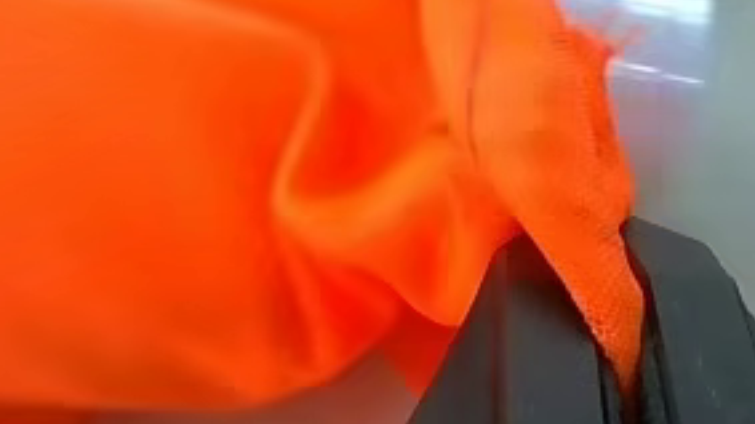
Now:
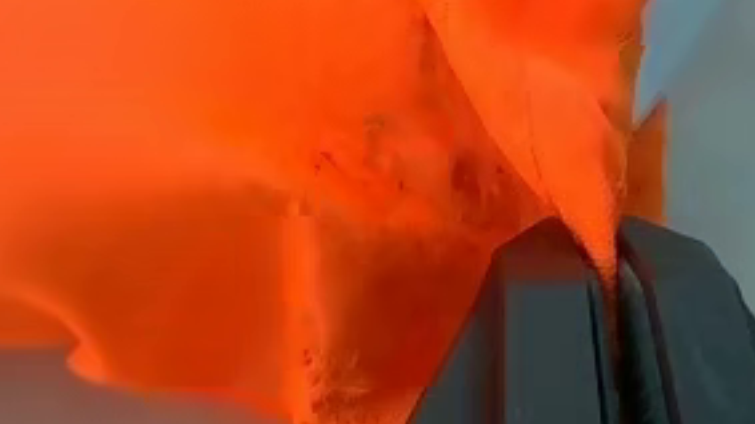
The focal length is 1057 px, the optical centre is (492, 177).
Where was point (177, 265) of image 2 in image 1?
out of view
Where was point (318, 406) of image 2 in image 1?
out of view
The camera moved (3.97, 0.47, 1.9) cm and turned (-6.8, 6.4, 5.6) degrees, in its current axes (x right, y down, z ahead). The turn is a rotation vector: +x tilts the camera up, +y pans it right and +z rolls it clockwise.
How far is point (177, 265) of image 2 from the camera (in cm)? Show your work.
In image 1: out of view, so can't triangulate
Depth ≈ 10.7 cm
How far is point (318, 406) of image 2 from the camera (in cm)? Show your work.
In image 1: out of view, so can't triangulate
Depth ≈ 10.3 cm
